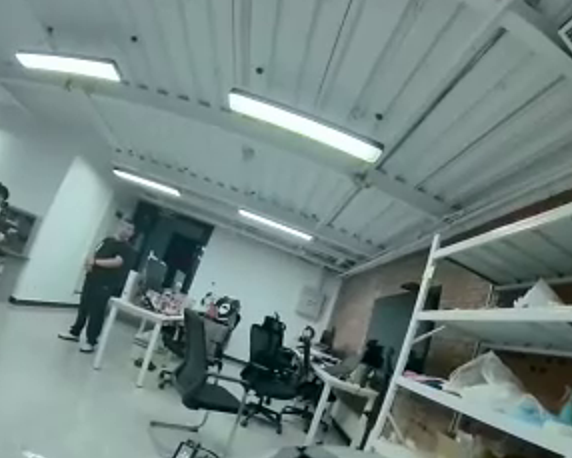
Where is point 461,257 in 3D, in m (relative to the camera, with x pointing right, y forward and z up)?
(1.062, 1.688, -0.139)

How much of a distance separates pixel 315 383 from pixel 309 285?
1757mm

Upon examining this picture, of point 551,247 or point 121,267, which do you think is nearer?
point 551,247

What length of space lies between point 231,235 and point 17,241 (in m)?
3.077

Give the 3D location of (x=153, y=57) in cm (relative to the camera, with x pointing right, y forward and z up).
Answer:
(-113.0, 244.3, 152.6)

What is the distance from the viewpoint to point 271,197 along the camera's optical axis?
14.786 ft

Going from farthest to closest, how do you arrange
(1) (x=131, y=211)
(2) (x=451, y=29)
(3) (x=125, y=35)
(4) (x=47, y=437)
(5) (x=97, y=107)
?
1. (1) (x=131, y=211)
2. (5) (x=97, y=107)
3. (3) (x=125, y=35)
4. (2) (x=451, y=29)
5. (4) (x=47, y=437)

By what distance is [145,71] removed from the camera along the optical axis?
8.636 ft

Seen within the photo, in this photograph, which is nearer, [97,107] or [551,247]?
[551,247]

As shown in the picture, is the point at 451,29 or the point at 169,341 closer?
the point at 451,29

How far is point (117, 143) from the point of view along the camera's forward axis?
431.6 centimetres

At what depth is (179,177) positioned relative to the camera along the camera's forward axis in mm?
4565

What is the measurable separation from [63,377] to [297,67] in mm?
2976

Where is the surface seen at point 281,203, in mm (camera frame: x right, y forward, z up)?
(-74, 4577, 392)

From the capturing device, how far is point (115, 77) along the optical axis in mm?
2176

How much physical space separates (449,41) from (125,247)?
339.3 cm

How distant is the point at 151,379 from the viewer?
269.7 cm

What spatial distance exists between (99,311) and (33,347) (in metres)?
0.797

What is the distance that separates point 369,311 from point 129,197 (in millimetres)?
4520

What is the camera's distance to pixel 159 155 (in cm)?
436.1

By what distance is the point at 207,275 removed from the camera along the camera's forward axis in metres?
4.579

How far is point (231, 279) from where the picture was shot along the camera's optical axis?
4.593 metres

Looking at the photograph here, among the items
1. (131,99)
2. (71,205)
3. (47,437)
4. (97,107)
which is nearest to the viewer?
(47,437)
